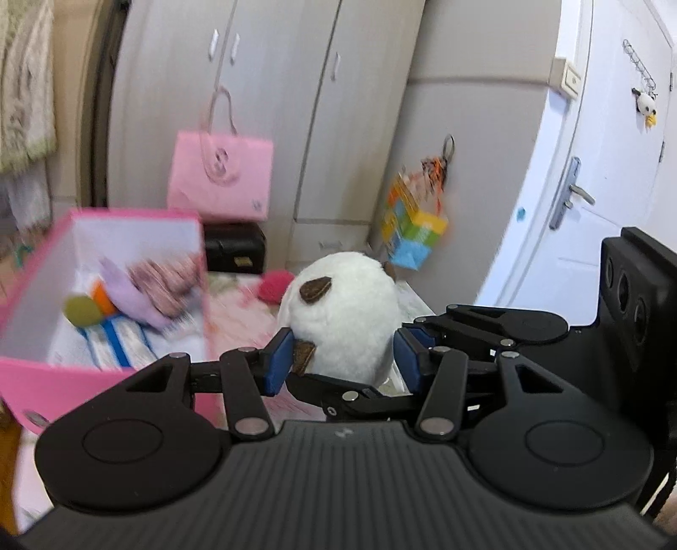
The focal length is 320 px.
The round white plush toy at pixel (339, 308): how wide? Tell me briefly.
=> Roughly 0.063m.
What's the z-distance of the round white plush toy at pixel (339, 308) from the camera? Tell me briefly.
=> Roughly 0.147m.
So how far away from us is the pink tote bag in this picture? Tell me briefly.
=> Depth: 0.887m.
How long would a straight line from the pink tote bag at pixel (219, 176) to the round white plush toy at pixel (339, 308) be? Tell me briefly.
=> Just about 0.872m.
